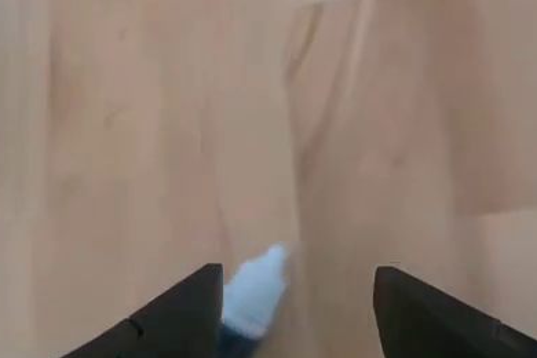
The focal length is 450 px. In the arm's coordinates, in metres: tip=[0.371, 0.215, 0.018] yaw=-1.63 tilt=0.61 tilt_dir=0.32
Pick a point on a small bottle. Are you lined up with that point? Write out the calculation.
Small bottle: pixel (255, 289)
Spot straight below the gripper: (323, 284)
Error right in the image ≈ -0.018 m
Error up in the image ≈ -0.002 m
Image right, in the arm's axes = (cos(yaw), sin(yaw)) = (cos(-1.63), sin(-1.63)) = (-0.059, -0.998)
Image up, in the arm's axes = (-sin(yaw), cos(yaw)) = (0.998, -0.059)
Move = error right × image right + error up × image up = -0.018 × (-0.059, -0.998) + (-0.002) × (0.998, -0.059) = (-0.001, 0.018) m
Goal = tip + move = (0.371, 0.215) + (-0.001, 0.018) = (0.370, 0.233) m
Distance to move = √((-0.001)² + 0.018²) = 0.018 m
Lined up (within 0.02 m)? 0.018 < 0.02, so yes
